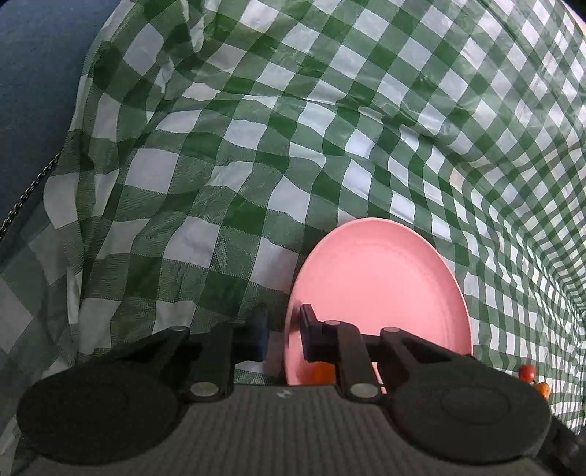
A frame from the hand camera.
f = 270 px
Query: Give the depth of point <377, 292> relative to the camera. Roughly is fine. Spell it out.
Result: twenty centimetres
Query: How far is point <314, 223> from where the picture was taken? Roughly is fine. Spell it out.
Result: twenty-two centimetres
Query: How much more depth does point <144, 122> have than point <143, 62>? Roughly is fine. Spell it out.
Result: four centimetres
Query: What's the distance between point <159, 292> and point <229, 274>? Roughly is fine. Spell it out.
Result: five centimetres
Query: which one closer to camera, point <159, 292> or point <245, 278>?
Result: point <159, 292>
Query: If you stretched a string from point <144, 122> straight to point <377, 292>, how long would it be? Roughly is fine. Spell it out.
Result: twenty-three centimetres
